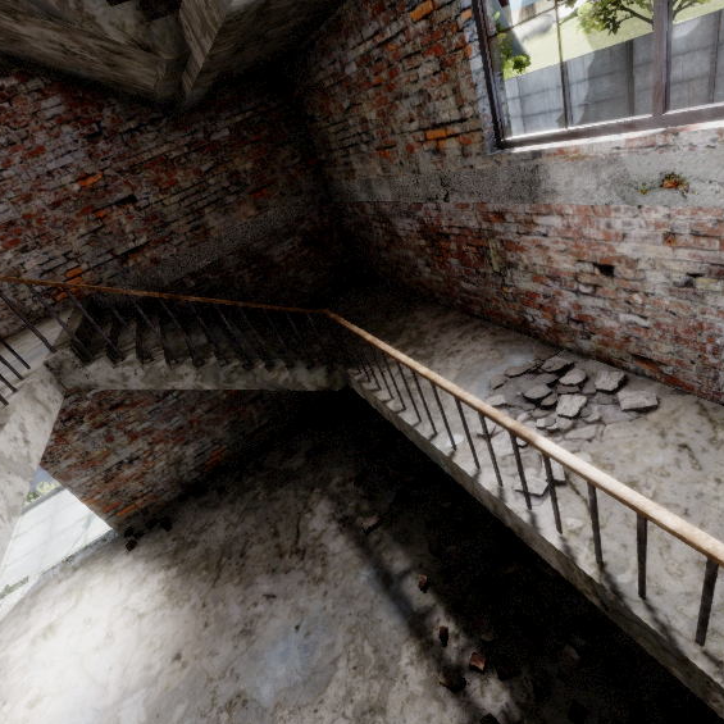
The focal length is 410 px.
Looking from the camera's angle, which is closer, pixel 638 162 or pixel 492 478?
pixel 638 162

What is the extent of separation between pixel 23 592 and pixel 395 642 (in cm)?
644

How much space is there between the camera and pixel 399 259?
5835 millimetres

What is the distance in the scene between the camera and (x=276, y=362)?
4.79 m

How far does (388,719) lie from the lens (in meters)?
3.54

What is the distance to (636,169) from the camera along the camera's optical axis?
8.16 feet

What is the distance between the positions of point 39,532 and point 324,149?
36.4ft

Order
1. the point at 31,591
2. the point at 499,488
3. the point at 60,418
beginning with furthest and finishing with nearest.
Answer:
the point at 31,591, the point at 60,418, the point at 499,488

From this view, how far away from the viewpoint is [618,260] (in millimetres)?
2907

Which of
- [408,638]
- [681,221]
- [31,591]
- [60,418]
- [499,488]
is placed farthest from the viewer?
[31,591]

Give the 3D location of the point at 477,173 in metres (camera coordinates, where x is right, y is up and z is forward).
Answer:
(1.02, 1.66, 3.64)

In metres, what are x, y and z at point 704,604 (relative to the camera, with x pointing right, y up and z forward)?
(1.43, -1.02, 1.68)

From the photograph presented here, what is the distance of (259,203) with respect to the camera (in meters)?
6.24

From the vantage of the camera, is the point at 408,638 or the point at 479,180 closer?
the point at 479,180

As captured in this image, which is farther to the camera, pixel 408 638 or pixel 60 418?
pixel 60 418

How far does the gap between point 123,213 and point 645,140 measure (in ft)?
19.0

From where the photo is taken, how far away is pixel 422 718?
3462mm

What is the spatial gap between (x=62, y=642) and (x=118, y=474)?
2259 millimetres

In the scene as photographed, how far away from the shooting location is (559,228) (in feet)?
10.5

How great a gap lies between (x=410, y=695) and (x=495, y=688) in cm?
75

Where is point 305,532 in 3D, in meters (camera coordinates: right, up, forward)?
(-0.76, -2.32, 5.55)

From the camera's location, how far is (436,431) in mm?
3566

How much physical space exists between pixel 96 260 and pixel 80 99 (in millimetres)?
1872
